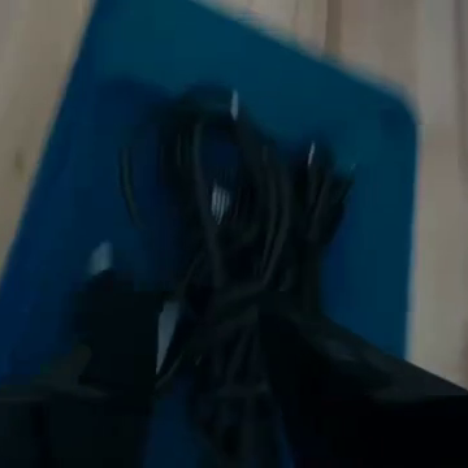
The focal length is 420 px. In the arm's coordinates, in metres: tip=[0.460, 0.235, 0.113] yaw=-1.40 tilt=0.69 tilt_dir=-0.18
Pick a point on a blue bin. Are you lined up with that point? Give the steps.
Blue bin: at (165, 46)
Where the gripper would land if lowered straight down: (135, 339)
Offset right in the picture ≈ 0.007 m
Offset up in the picture ≈ 0.161 m
Picture right, in the arm's axes = (cos(yaw), sin(yaw)) = (cos(-1.40), sin(-1.40)) = (0.170, -0.985)
Picture up, in the arm's axes = (-sin(yaw), cos(yaw)) = (0.985, 0.170)
Move = offset right × picture right + offset up × picture up = 0.007 × (0.170, -0.985) + 0.161 × (0.985, 0.170) = (0.160, 0.020) m
Goal = tip + move = (0.460, 0.235) + (0.160, 0.020) = (0.620, 0.255) m
Length of the move = √(0.160² + 0.020²) = 0.161 m
Lined up (within 0.02 m)? 0.161 ≥ 0.02, so no
